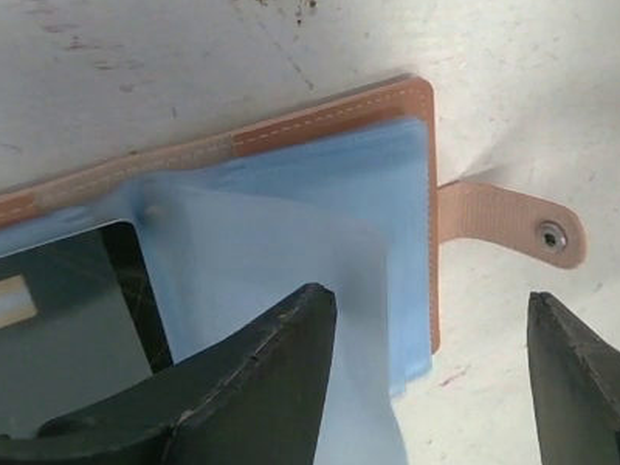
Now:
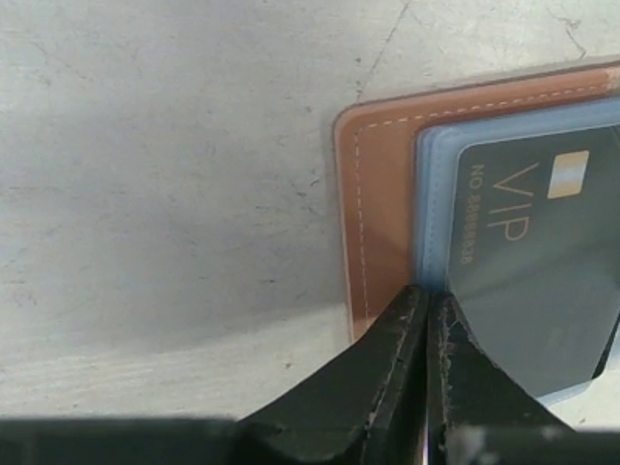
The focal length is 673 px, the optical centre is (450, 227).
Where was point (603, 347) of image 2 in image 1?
hidden
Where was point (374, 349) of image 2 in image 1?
on the gripper
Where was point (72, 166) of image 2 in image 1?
out of view
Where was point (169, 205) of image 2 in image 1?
out of view
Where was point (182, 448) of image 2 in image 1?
on the gripper
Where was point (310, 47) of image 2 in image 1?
out of view
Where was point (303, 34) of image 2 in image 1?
out of view
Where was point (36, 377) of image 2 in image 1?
out of view
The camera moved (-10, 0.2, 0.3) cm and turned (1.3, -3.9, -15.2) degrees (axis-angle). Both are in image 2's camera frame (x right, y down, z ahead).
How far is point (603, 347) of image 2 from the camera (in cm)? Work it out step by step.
Same point in image 1: hidden, so can't triangulate
Depth ≈ 18.9 cm
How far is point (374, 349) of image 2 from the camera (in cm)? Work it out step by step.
Same point in image 1: it moves with the camera, so can't triangulate
Depth ≈ 10.3 cm
